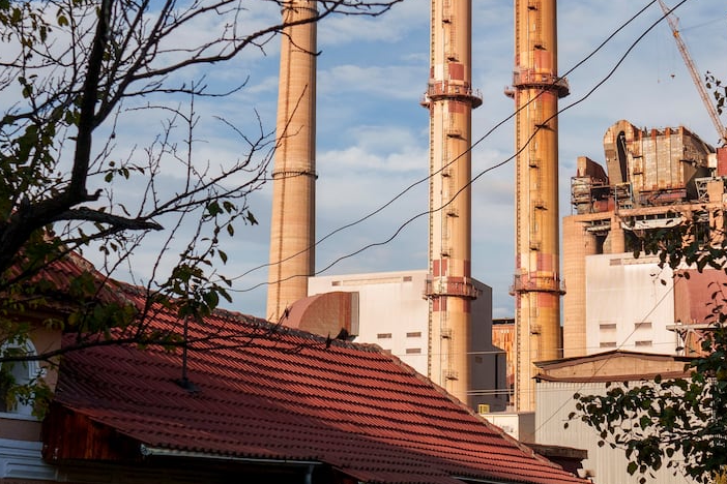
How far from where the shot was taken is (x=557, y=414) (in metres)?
40.9

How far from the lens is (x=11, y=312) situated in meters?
8.23

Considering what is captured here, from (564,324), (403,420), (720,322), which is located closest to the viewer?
(720,322)

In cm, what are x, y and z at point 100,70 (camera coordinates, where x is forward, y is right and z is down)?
(631, -124, -82)

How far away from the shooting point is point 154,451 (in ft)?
47.1

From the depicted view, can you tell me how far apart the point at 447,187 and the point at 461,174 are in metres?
0.86

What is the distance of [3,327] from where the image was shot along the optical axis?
28.8 feet

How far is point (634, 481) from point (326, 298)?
1375 centimetres

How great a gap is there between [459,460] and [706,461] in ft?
38.3

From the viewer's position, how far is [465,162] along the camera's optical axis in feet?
181

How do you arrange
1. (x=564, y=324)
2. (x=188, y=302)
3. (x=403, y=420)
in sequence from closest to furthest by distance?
(x=188, y=302) < (x=403, y=420) < (x=564, y=324)

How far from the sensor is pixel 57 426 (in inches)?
596

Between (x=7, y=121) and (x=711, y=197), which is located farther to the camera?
(x=711, y=197)

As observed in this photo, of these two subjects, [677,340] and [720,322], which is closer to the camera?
[720,322]

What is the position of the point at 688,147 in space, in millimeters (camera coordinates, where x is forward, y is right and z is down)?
(56641, 14128, -4105)

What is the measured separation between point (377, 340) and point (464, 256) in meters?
8.86

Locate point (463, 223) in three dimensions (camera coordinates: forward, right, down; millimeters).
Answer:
(54205, 4117, -754)

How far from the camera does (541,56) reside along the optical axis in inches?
2052

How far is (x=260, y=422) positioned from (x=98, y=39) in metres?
12.0

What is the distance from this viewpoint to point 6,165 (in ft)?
23.1

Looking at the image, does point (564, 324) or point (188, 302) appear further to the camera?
point (564, 324)

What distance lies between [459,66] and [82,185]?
4825 centimetres

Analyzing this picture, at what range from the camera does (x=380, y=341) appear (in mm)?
60116
